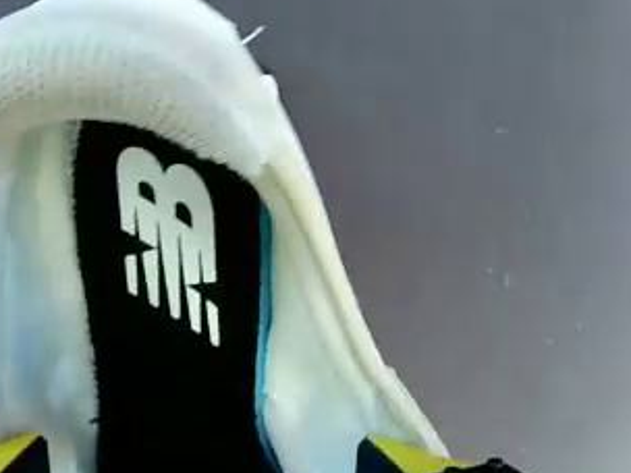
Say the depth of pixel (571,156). 19.8 cm
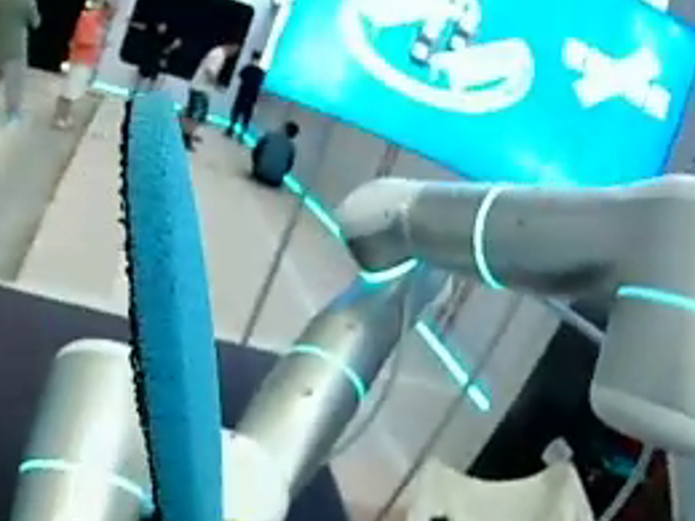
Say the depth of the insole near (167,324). 7.1 cm
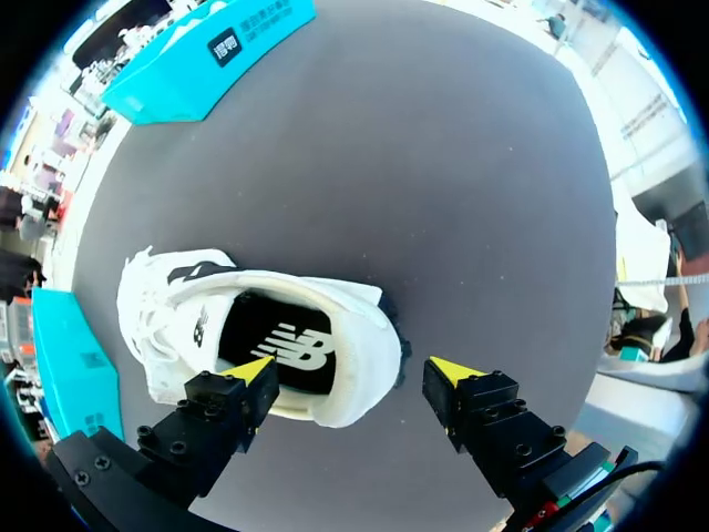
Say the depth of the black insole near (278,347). 15.1 cm
